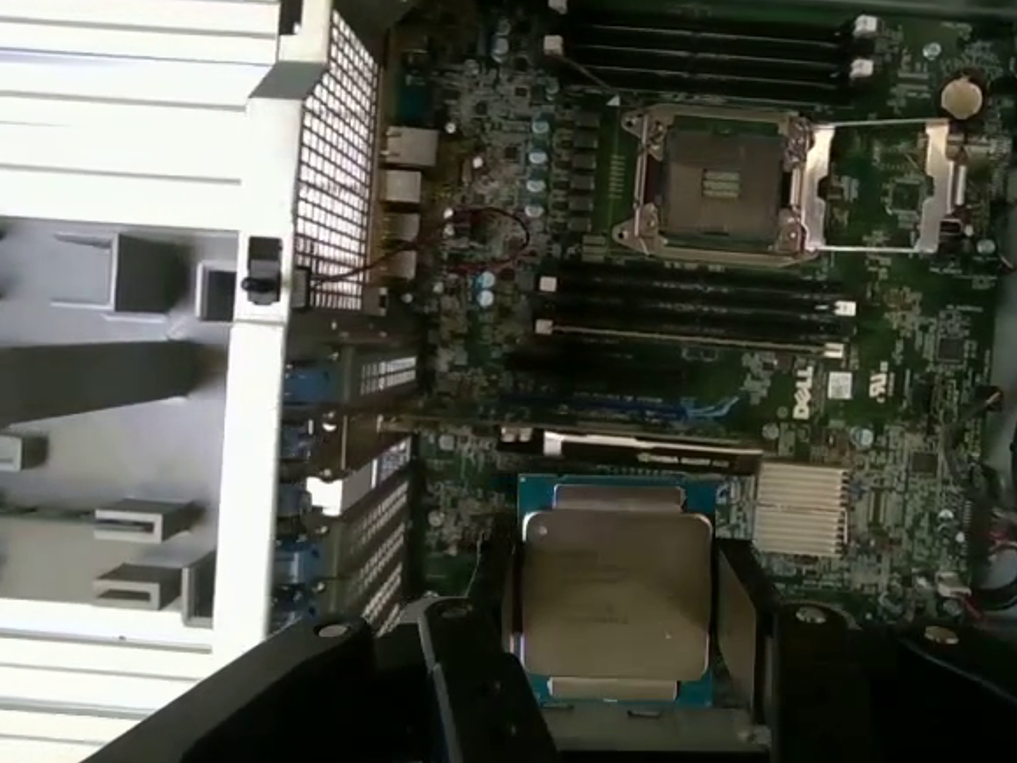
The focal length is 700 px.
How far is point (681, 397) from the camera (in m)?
0.349
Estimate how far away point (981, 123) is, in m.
0.344
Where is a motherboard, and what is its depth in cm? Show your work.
Position in the image: (714, 260)
Opposite edges: (400, 289), (991, 324)
Apparent size = sqrt((991 - 400)**2 + (324 - 289)**2) = 592 px
True size ~ 29.8 cm
Depth = focal length * true size / apparent size = 700 * 29.8 / 592 = 35.2 cm
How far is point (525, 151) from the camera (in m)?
0.347
